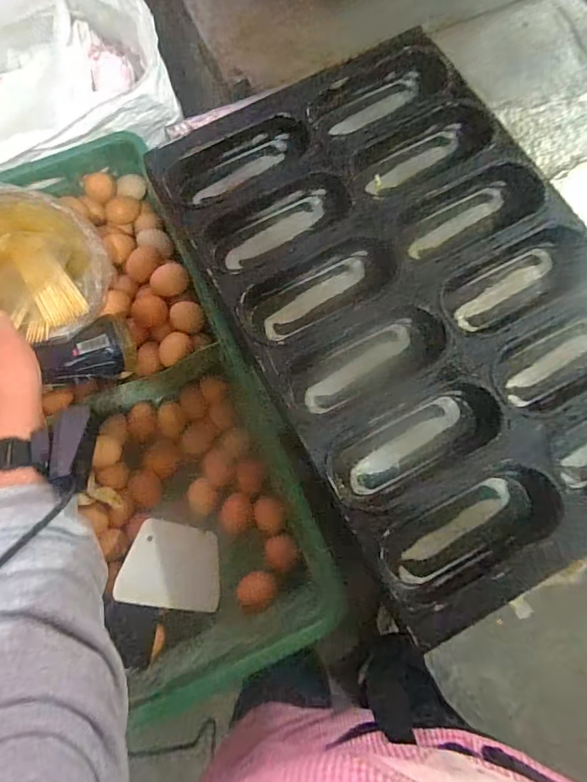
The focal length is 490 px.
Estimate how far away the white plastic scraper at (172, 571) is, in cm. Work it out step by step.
Opposite edges: (113, 585), (220, 586)
Actual size ≈ 13.7 cm
Apparent size = sqrt((220 - 113)^2 + (586 - 585)^2) = 107 px
Depth = focal length * actual size / apparent size = 490 * 13.7 / 107 = 62.7 cm
